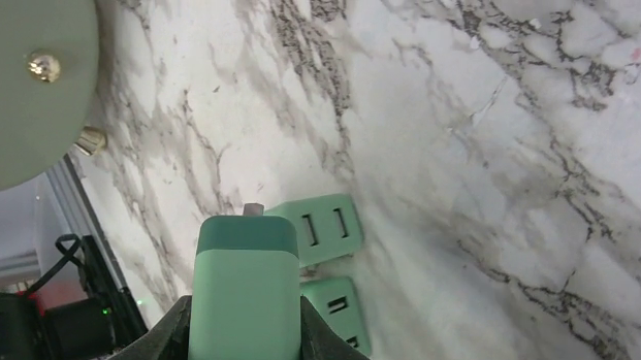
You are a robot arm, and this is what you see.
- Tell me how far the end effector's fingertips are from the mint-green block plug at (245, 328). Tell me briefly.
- Around 40 mm, I'd say.
